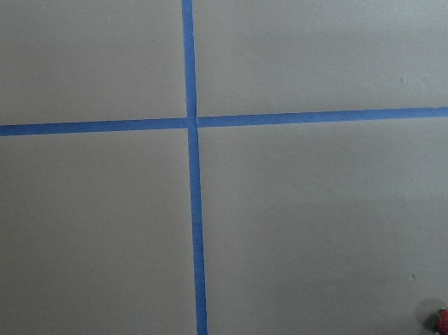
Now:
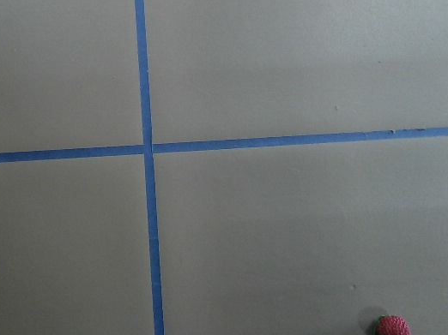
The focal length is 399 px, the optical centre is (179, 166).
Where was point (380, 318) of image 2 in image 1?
[441, 311]
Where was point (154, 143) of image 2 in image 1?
[198, 116]
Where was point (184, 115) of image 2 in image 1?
[232, 85]
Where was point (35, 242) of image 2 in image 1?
[68, 223]
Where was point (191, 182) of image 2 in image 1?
[239, 160]
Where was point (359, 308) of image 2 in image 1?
[417, 299]
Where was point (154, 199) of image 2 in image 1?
[198, 178]
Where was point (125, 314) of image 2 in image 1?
[165, 301]
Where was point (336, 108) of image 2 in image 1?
[401, 80]
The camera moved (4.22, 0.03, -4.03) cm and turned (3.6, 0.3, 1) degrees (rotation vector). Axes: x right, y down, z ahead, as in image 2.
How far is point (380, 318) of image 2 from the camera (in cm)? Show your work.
In image 1: (441, 311)
Lens distortion: small
With the camera's turn undone = (441, 311) rotated by (-3.6, -0.3, -1) degrees = (447, 335)
Disparity in x = 447 - 380 = 67 px
Pixels from centre = 447 - 179 = 268 px
Depth = (focal length · move right - pixels from centre · move ahead) / disparity = (399 · 4.22 - 268 · (-4.03)) / 67 = (1683.78 - (-1080.04)) / 67 = 2763.82 / 67 = 41.3 cm
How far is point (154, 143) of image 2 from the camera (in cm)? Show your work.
In image 1: (198, 116)
Lens distortion: small
With the camera's turn undone = (198, 116) rotated by (-3.6, -0.3, -1) degrees = (195, 141)
Disparity in x = 195 - 154 = 41 px
Pixels from centre = 195 - 179 = 16 px
Depth = (focal length · move right - pixels from centre · move ahead) / disparity = (399 · 4.22 - 16 · (-4.03)) / 41 = (1683.78 - (-64.48)) / 41 = 1748.26 / 41 = 42.6 cm
